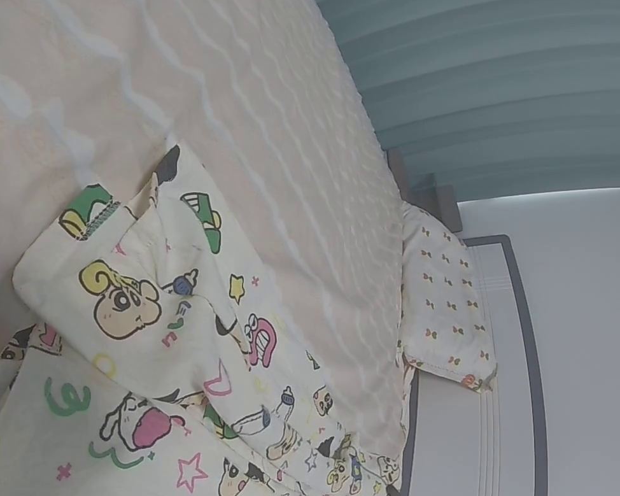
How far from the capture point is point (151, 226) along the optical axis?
0.17 metres

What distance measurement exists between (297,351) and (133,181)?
211mm

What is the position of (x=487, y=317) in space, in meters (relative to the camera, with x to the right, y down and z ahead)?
(0.688, 0.226, 1.220)

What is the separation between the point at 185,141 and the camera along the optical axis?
0.761 ft

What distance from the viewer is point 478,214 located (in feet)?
5.46

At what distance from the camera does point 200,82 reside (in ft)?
0.90

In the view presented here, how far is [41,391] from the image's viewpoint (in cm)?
8.1

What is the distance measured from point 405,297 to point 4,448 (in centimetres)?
106.6

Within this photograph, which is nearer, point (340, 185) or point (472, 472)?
point (340, 185)

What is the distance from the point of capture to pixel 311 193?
44.9 centimetres

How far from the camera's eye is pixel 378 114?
59.58 inches

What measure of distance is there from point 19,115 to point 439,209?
1.65 metres

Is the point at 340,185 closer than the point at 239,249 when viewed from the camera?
No

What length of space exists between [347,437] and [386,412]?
29.6cm

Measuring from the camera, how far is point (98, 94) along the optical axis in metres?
0.17

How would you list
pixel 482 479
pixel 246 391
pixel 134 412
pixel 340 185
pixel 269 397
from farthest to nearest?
pixel 482 479 → pixel 340 185 → pixel 269 397 → pixel 246 391 → pixel 134 412

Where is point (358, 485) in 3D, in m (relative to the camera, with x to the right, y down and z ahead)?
(0.080, 0.300, 0.365)

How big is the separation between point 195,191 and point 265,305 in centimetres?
11.4

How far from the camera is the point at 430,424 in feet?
3.25

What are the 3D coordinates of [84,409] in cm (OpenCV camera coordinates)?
(-8.7, 6.0, 9.7)

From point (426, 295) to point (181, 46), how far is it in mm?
981

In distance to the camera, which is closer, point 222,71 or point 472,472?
point 222,71

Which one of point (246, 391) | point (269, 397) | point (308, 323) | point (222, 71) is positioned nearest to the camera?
point (246, 391)
